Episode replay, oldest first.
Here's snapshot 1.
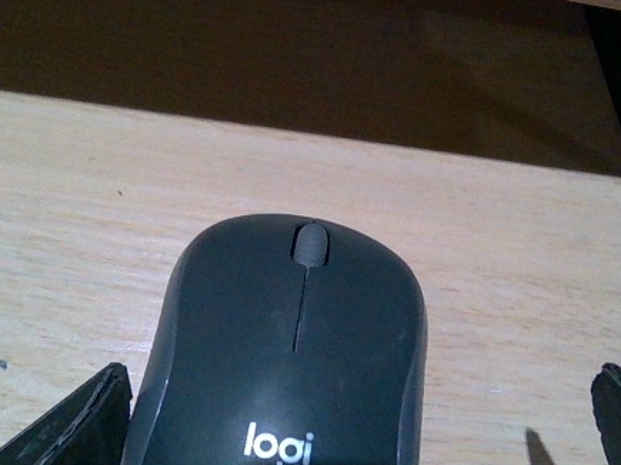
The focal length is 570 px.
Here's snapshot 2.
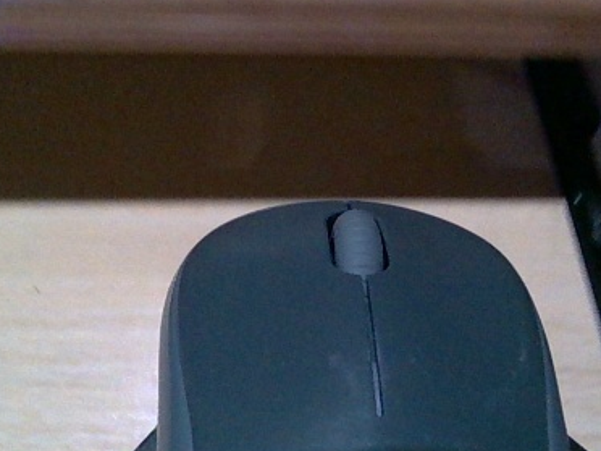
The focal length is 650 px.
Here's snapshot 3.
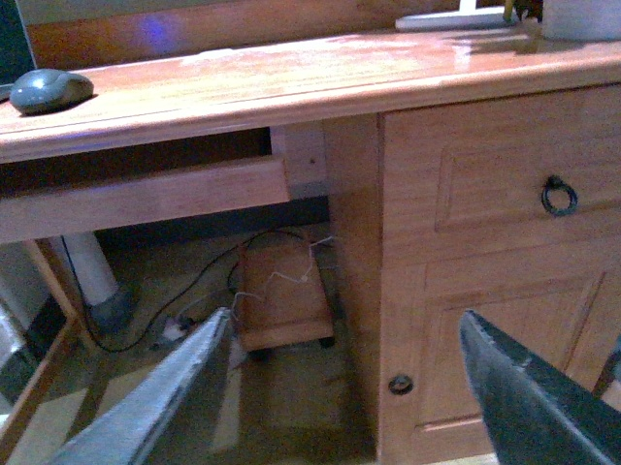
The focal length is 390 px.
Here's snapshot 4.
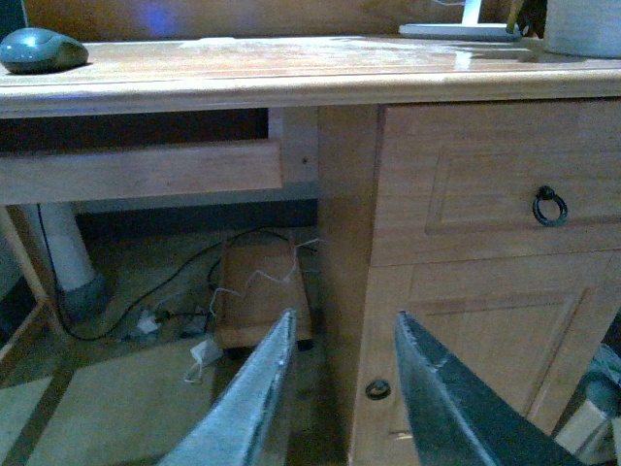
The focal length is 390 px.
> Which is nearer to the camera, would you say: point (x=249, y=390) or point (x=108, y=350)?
point (x=249, y=390)
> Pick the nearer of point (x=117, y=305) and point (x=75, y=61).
point (x=75, y=61)
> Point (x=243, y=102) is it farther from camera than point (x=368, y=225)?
nope
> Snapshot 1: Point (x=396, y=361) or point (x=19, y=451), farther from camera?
point (x=396, y=361)
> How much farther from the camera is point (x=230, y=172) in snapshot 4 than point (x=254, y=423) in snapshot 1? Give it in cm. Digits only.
29.0
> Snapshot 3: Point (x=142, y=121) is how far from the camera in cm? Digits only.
33.9
